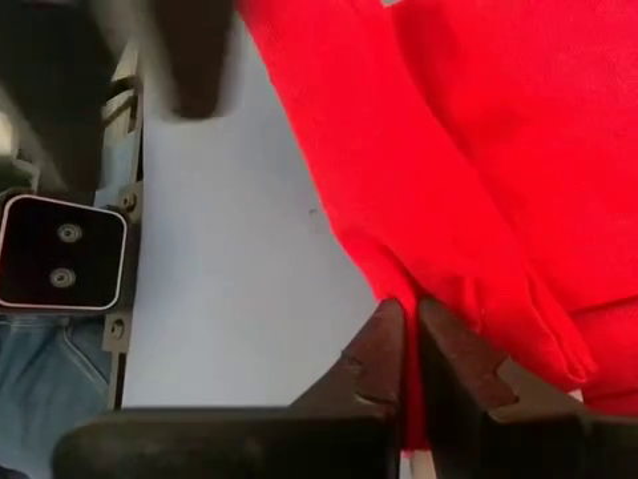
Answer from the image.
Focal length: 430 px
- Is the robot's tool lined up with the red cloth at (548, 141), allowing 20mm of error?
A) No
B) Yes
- A
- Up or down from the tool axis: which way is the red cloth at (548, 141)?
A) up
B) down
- A
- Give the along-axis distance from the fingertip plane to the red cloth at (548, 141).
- 17mm
